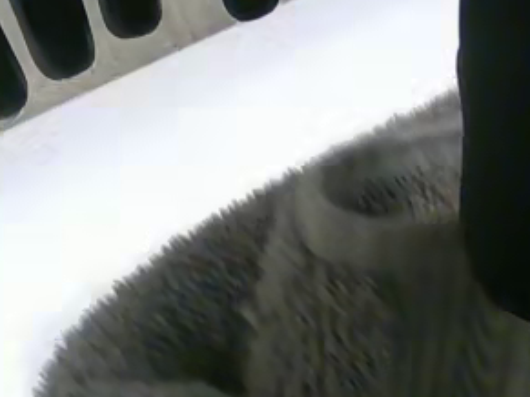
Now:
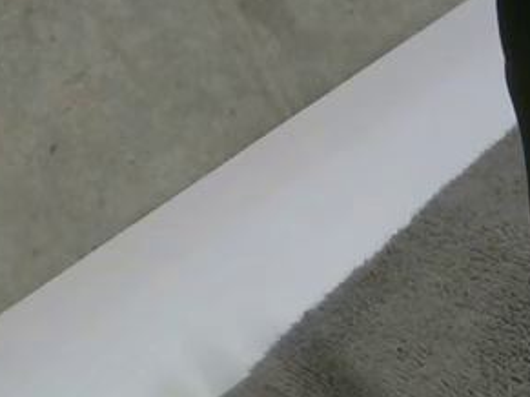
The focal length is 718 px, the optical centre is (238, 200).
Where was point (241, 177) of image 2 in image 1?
[115, 103]
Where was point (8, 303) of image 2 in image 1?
out of view
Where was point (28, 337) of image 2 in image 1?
out of view
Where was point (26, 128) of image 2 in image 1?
out of view
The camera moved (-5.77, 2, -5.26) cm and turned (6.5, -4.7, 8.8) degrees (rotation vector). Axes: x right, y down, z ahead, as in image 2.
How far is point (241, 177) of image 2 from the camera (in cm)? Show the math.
In image 1: (115, 103)
Lens distortion: small
Without the rotation = (115, 103) rotated by (-6.5, 4.7, -8.8) degrees = (169, 200)
Shift in x = 169 − 241 = -72 px
Pixels from centre = 169 − 238 = -69 px
Depth = (focal length × move right − pixels from centre × move ahead) / shift = (718 × (-5.77) − (-69) × (-5.26)) / (-72) = (-4142.86 − 362.94) / (-72) = -4505.8 / (-72) = 62.6 cm
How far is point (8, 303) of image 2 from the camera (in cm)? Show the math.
In image 1: out of view, so can't triangulate
Depth ≈ 65.7 cm
